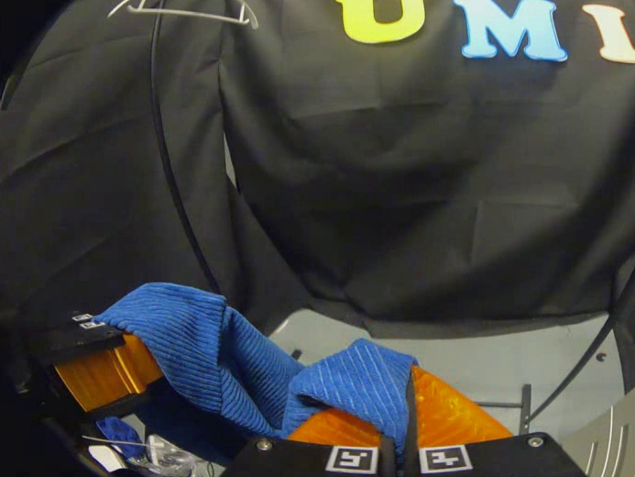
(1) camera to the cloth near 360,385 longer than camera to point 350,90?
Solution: No.
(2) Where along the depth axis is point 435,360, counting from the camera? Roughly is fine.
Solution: ~97 centimetres.
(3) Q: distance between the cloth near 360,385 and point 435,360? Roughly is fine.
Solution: ~107 centimetres.
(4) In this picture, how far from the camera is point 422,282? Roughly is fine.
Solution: ~99 centimetres.
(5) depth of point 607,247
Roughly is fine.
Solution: ~62 centimetres.
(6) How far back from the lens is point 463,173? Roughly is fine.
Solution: ~76 centimetres.
